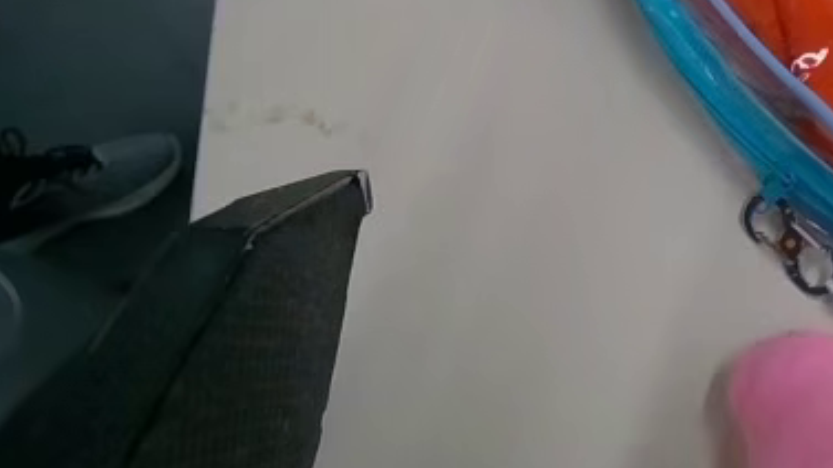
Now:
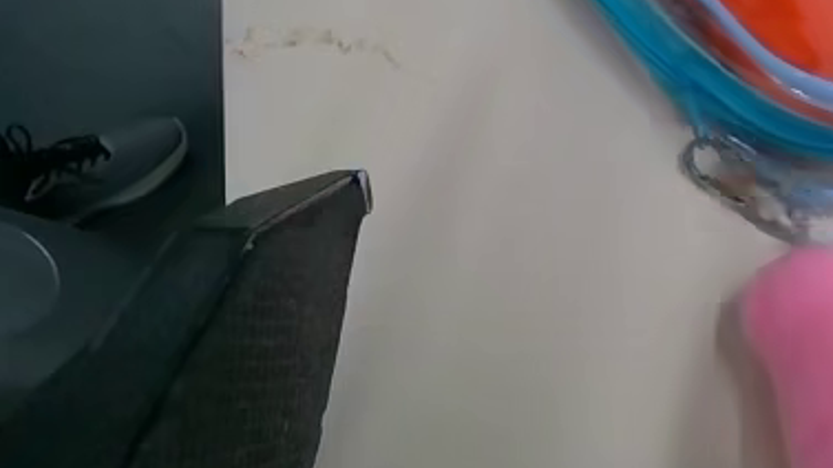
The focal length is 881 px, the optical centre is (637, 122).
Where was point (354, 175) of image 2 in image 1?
on the gripper
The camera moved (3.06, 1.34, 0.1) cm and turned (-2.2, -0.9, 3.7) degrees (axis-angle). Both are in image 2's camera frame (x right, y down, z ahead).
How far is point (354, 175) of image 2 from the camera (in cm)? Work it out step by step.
Same point in image 1: it moves with the camera, so can't triangulate
Depth ≈ 10.2 cm
